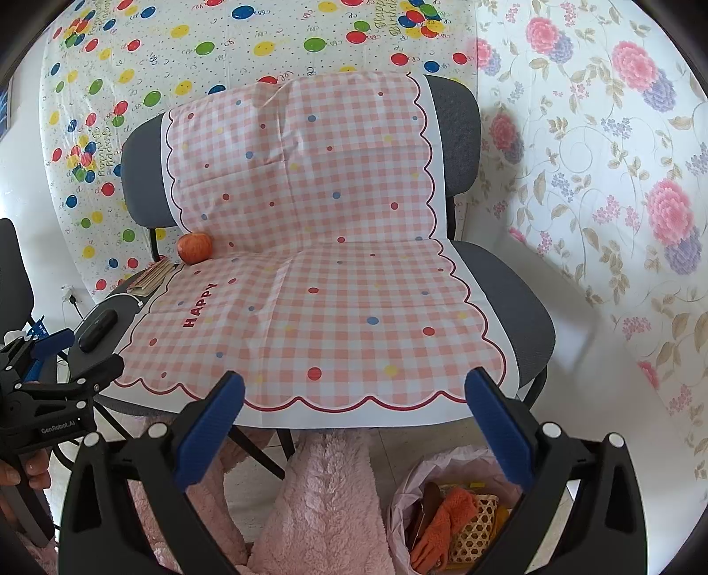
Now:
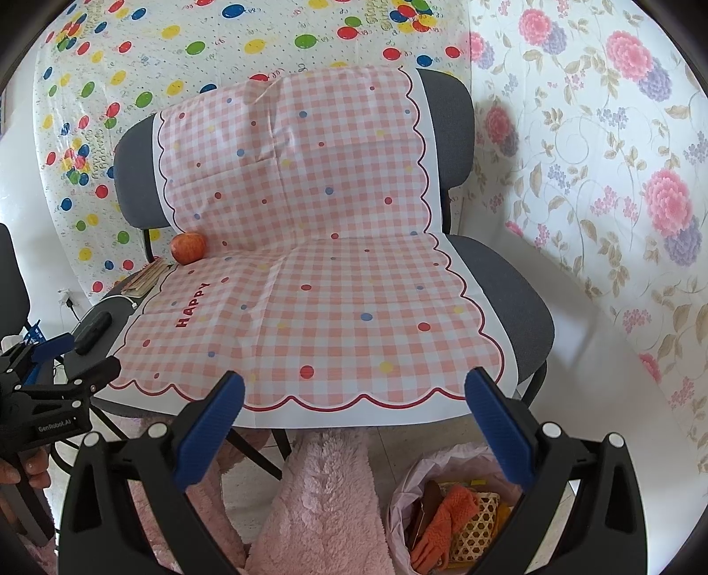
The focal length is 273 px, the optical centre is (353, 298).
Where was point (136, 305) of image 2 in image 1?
[142, 304]
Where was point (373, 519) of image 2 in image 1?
[374, 519]
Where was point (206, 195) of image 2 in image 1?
[214, 196]
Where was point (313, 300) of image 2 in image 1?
[320, 303]
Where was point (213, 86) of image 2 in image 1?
[222, 88]
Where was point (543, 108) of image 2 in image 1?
[548, 116]
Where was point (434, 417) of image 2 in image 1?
[437, 419]
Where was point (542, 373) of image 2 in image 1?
[543, 378]
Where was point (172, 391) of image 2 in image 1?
[179, 390]
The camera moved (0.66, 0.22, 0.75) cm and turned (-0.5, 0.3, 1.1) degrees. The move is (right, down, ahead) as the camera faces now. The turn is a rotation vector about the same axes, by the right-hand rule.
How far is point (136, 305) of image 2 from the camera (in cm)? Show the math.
Match in image 1: (142, 304)
Lens distortion: too large to triangulate
Estimated depth ≈ 39.2 cm
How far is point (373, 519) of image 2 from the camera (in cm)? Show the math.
Match in image 1: (374, 519)
Lens distortion: too large to triangulate
Estimated depth ≈ 26.1 cm
